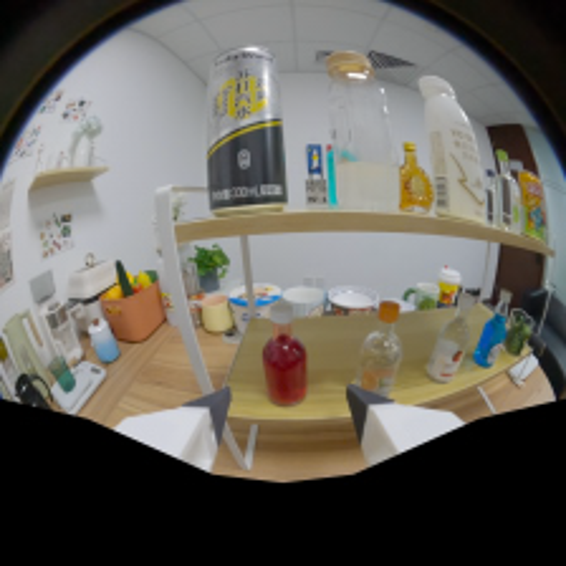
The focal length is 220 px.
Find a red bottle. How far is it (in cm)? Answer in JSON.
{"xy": [284, 355], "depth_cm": 16.8}
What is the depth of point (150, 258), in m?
1.126
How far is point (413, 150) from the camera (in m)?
0.200
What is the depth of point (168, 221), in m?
0.112
